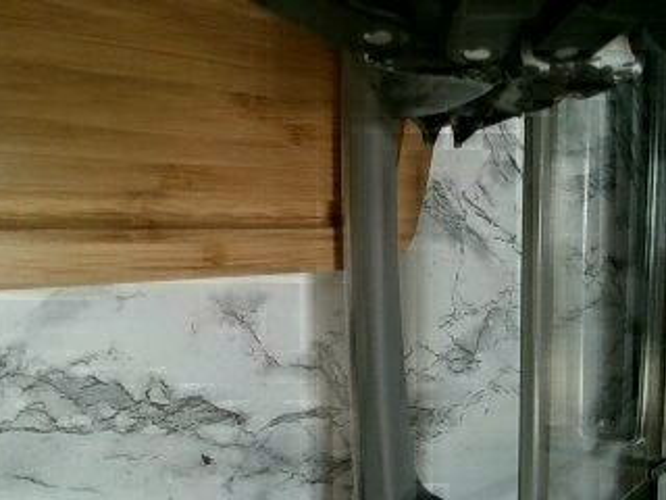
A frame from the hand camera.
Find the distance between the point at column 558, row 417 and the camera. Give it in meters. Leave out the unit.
0.325
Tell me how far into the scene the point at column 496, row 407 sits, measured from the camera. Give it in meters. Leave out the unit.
0.295
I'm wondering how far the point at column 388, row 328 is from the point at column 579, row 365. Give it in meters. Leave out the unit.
0.172
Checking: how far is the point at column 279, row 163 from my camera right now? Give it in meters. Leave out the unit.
0.196
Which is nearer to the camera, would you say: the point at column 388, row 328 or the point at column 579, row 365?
point at column 388, row 328
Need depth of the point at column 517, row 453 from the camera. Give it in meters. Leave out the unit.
0.307
